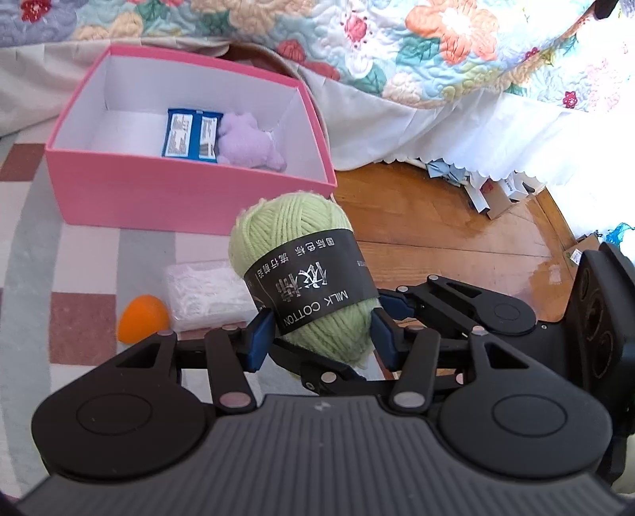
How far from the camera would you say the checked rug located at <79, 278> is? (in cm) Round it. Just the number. 21
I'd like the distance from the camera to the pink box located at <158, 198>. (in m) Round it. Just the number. 0.24
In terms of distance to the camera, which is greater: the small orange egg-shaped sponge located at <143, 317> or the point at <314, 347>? small orange egg-shaped sponge located at <143, 317>
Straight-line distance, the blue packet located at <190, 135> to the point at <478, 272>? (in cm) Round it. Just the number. 63
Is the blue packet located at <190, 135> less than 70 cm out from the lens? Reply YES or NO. YES.
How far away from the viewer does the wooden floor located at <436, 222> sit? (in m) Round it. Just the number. 0.61
